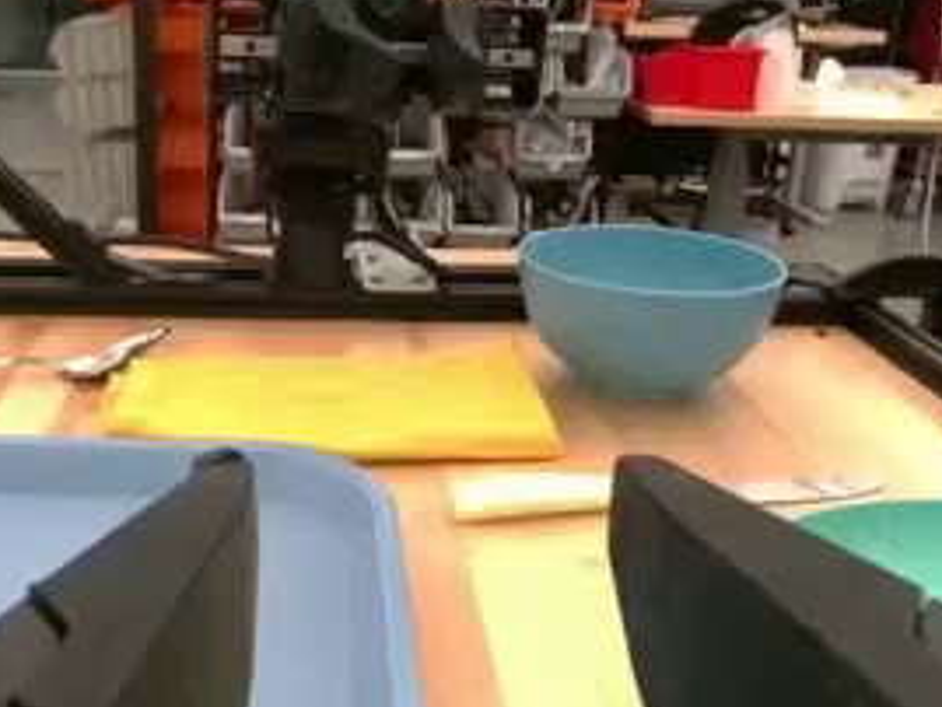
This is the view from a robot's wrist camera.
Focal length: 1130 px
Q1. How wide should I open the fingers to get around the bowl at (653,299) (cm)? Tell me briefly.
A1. The real-world width of the bowl at (653,299) is close to 12.9 centimeters.

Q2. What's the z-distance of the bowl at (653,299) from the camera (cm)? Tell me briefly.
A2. The distance between the lens and the bowl at (653,299) is 58.0 centimeters.

